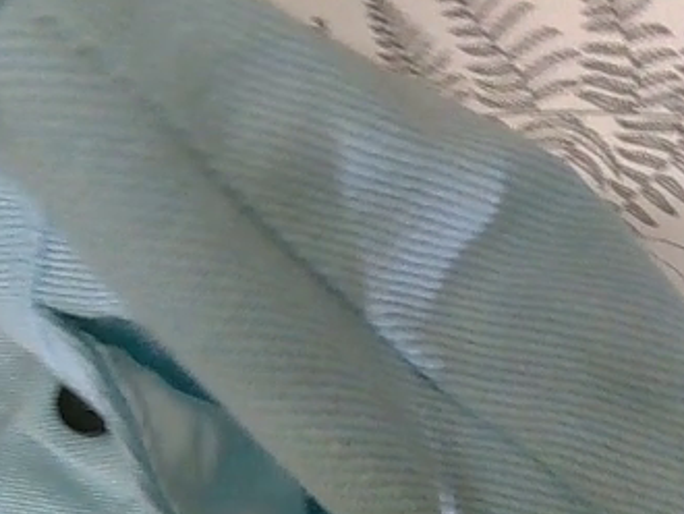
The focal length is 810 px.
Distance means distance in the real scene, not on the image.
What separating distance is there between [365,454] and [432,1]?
144 millimetres

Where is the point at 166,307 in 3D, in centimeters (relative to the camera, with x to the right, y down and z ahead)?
(-2.7, 0.8, 12.7)

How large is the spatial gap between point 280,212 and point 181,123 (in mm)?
22

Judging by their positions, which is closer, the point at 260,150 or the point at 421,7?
the point at 260,150

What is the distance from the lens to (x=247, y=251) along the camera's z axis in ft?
0.428

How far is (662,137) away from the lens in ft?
0.661

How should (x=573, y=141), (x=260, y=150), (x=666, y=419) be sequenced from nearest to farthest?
(x=666, y=419)
(x=260, y=150)
(x=573, y=141)

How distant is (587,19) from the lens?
0.210 m

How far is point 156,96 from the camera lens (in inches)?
5.49

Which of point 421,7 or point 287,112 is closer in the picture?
point 287,112

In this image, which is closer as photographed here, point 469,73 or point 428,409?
point 428,409

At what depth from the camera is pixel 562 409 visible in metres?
0.120

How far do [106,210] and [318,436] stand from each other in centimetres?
5.0

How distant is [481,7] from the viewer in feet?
0.712

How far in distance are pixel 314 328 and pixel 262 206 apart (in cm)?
2.3

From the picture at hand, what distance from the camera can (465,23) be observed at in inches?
8.56

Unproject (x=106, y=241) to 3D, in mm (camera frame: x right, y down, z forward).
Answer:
(-37, -2, 132)

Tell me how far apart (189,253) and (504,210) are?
5.1 cm

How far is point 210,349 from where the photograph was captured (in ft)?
0.404

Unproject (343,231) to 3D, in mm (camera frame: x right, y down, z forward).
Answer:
(0, -4, 133)

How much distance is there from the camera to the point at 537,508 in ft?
0.379

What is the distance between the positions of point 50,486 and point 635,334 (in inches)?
6.30

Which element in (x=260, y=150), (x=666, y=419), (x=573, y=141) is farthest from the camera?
(x=573, y=141)
